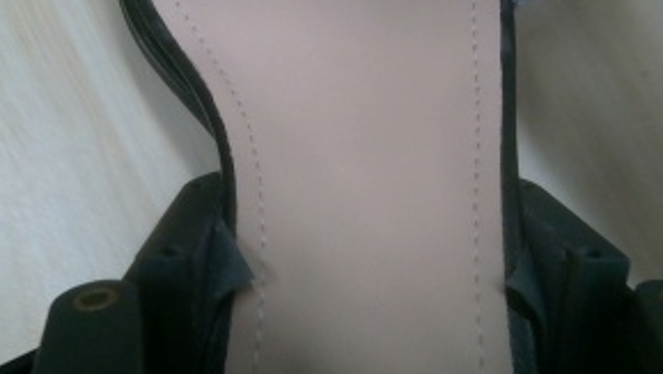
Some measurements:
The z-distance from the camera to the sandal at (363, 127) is 8.8 cm.
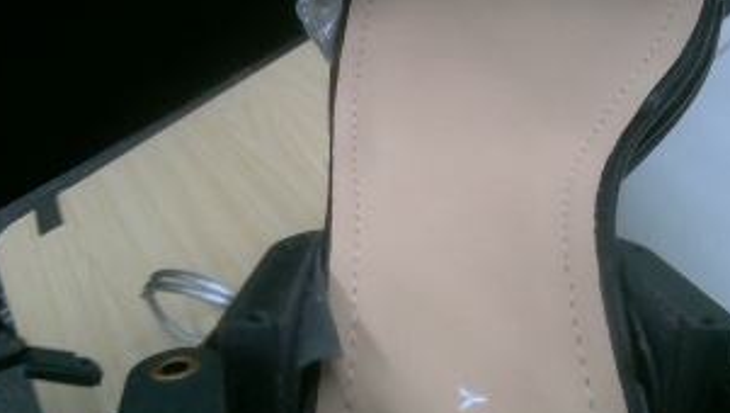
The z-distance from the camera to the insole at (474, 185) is 9.2 cm.
